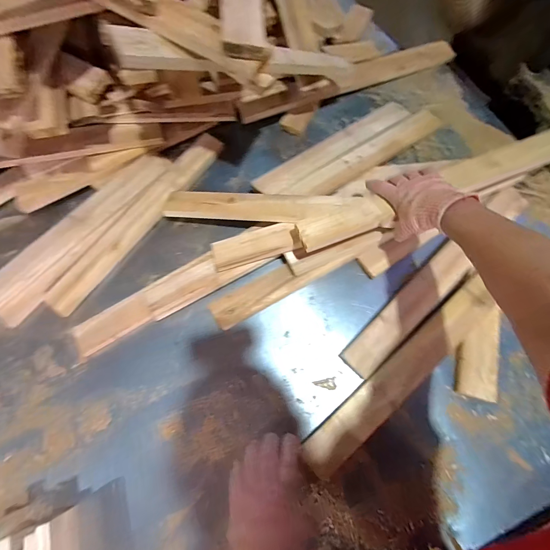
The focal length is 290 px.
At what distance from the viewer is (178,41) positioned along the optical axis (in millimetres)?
434

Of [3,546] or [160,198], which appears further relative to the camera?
[160,198]

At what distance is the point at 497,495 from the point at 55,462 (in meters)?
0.75

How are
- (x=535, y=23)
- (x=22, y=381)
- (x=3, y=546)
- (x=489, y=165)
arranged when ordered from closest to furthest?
(x=3, y=546), (x=22, y=381), (x=489, y=165), (x=535, y=23)

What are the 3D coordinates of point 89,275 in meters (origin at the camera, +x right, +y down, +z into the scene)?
(-0.387, 0.001, 0.603)

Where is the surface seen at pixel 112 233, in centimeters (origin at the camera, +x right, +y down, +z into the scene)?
(-35.1, -8.9, 62.6)

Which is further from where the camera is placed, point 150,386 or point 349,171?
point 349,171

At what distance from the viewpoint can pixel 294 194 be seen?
617 mm

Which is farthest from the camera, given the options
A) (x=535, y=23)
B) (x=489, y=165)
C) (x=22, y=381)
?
(x=535, y=23)

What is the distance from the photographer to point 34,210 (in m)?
0.65

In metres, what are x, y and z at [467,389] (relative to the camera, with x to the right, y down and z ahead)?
(0.348, 0.208, 0.524)

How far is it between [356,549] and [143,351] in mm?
485

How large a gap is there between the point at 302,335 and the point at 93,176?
0.60 metres

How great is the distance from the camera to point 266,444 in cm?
45.5

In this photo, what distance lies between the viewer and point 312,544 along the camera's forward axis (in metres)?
0.46

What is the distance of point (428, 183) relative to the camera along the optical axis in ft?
1.59

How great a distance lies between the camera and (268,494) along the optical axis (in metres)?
0.39

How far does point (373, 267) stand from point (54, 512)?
2.303 ft

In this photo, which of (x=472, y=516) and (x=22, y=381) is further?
(x=22, y=381)

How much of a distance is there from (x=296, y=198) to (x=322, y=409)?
1.340 ft

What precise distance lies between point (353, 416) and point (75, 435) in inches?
19.15

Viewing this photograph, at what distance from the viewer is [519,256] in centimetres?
32.2

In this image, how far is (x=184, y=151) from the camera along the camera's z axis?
0.71 metres
